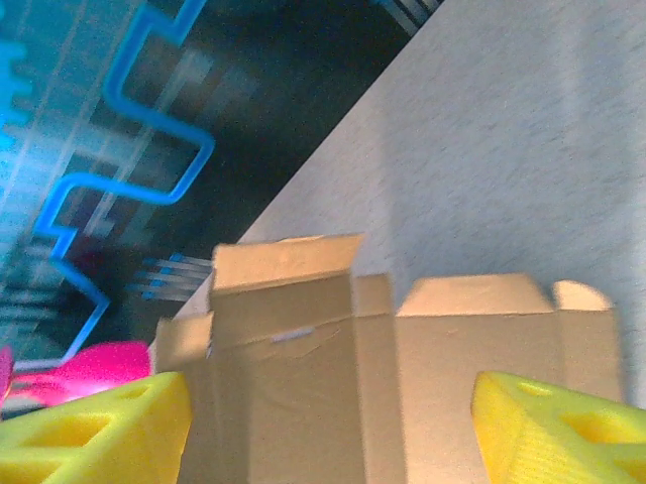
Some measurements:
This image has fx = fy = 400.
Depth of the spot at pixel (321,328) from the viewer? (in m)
Maybe 0.311 meters.
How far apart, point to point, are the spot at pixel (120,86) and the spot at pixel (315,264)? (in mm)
roughly 310 millimeters
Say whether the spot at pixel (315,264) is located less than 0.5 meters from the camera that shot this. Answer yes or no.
Yes
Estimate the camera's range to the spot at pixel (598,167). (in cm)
About 36.1 centimeters from the camera.
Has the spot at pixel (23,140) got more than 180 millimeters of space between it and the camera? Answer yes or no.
Yes
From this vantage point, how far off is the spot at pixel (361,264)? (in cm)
Around 52.3 centimeters.
